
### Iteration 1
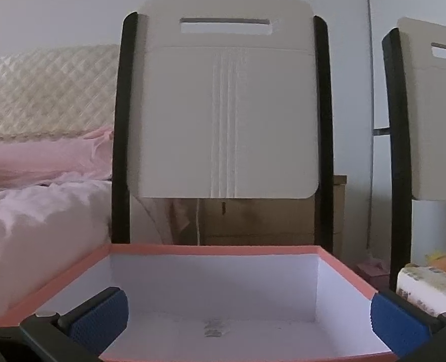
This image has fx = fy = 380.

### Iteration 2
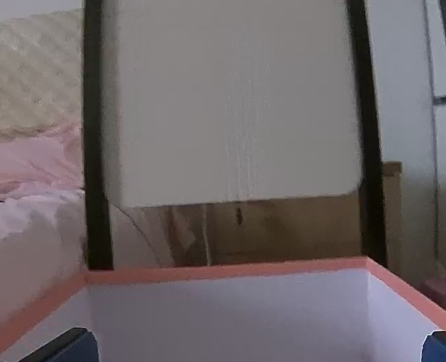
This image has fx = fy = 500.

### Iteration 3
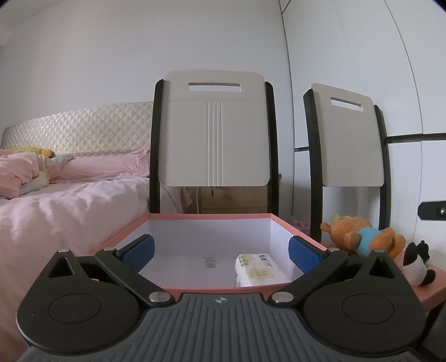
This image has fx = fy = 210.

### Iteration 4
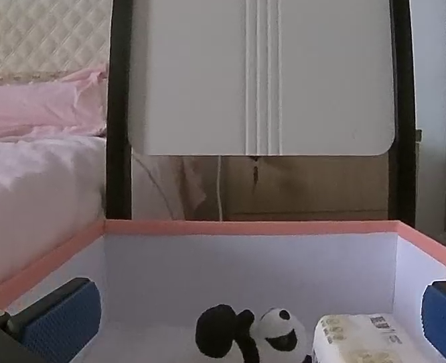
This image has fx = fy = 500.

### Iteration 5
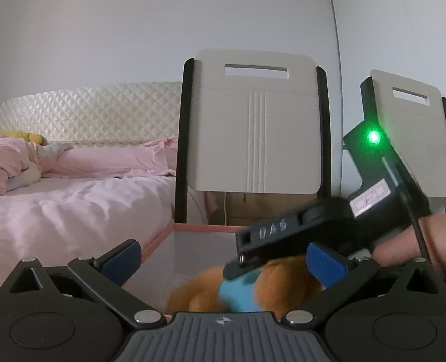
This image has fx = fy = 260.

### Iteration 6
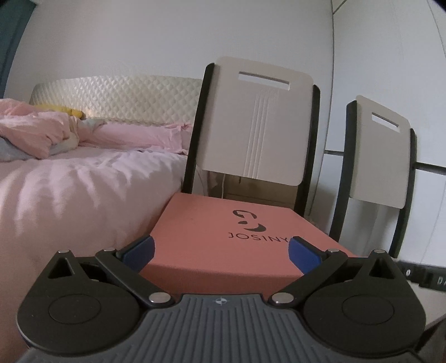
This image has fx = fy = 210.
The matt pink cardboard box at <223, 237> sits 27.4 centimeters from the camera.
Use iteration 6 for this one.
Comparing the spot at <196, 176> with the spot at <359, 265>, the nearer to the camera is the spot at <359, 265>.
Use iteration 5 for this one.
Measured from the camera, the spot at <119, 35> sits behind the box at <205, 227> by 84.8 centimeters.
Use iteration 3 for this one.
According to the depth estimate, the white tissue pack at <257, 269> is 25.6 centimeters from the camera.
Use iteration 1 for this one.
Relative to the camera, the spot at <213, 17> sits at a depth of 57.9 centimeters.
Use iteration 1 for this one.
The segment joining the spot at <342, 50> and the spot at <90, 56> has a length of 98.3 centimeters.
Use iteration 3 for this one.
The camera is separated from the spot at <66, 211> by 24.4 centimeters.
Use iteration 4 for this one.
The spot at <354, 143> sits 53.0 centimeters from the camera.
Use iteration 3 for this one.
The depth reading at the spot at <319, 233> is 54.3 centimeters.
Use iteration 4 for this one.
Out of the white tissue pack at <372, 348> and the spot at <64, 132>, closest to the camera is the white tissue pack at <372, 348>.
